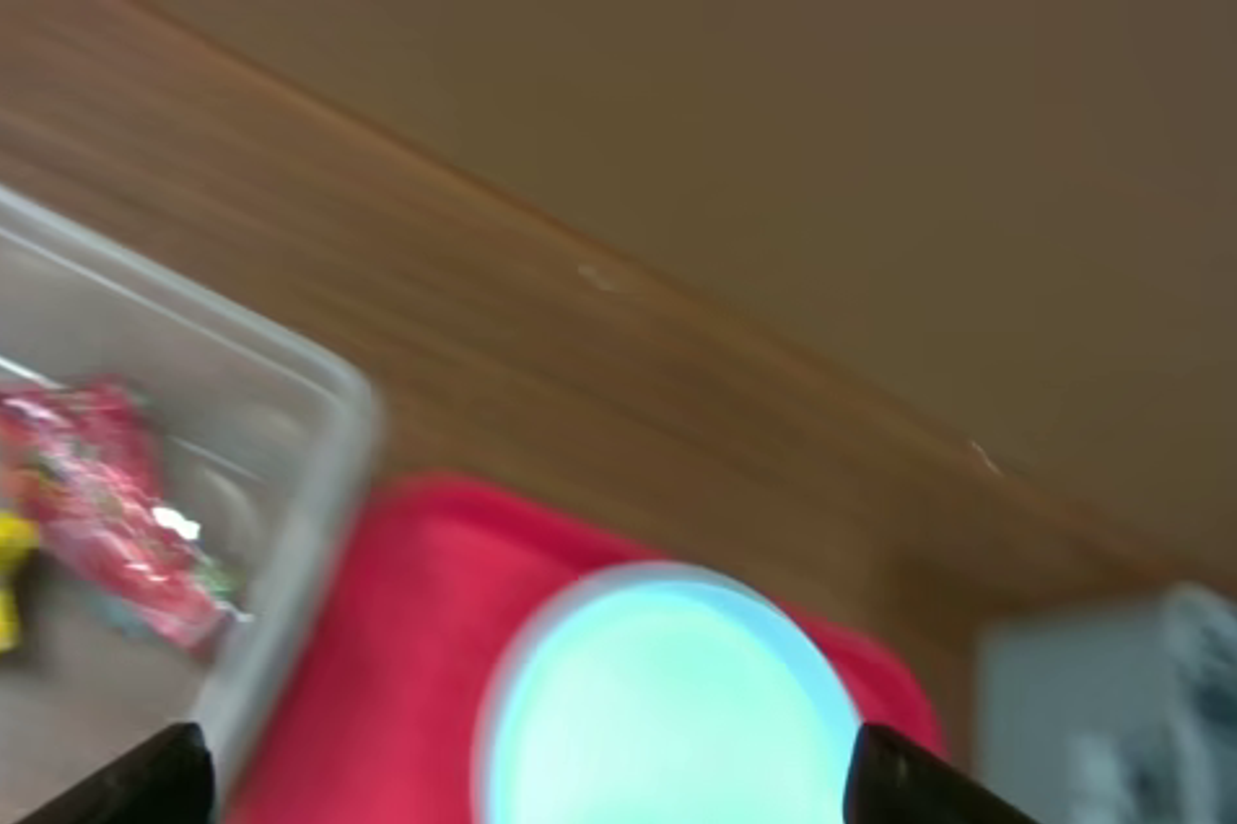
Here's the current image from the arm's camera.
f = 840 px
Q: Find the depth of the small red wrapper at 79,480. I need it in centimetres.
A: 30 centimetres
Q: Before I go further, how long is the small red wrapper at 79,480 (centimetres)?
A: 10 centimetres
